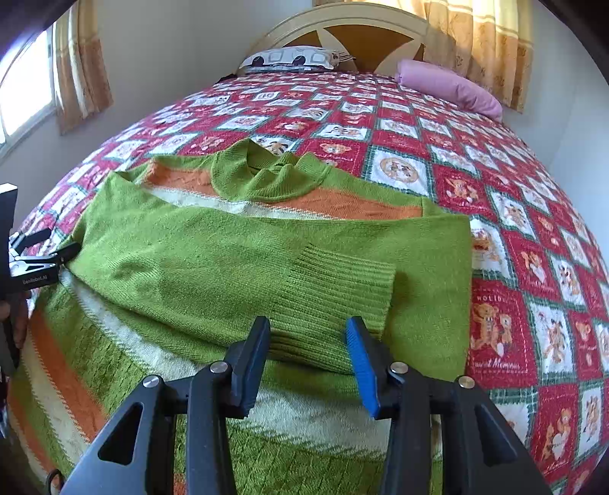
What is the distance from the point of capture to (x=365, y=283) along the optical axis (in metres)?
0.131

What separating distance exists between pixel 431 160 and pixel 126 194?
0.416 meters

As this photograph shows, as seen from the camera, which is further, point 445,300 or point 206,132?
point 206,132

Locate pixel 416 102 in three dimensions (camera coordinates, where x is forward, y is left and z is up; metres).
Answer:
(0.572, -0.356, 0.525)

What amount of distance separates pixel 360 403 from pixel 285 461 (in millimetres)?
49

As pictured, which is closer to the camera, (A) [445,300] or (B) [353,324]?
(B) [353,324]

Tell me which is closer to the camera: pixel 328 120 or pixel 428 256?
pixel 428 256

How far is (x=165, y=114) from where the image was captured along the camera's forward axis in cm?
55.3

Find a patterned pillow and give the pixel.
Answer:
(293, 59)

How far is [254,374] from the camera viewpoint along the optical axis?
7.9 cm

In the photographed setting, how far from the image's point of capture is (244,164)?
0.804ft

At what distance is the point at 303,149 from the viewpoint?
28.5 centimetres

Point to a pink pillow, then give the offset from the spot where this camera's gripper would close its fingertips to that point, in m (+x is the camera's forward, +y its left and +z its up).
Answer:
(449, 88), offset (0.536, -0.622, 0.802)

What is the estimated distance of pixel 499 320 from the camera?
0.133 m

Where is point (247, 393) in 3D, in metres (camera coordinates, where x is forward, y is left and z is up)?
(0.068, 0.020, -0.044)

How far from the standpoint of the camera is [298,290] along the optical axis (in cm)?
13.2

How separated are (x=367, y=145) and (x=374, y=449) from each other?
0.341 metres

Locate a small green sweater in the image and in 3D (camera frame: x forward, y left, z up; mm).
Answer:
(236, 259), at (151, 47, 2)

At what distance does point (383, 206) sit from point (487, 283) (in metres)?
0.120

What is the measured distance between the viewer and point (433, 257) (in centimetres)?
15.1
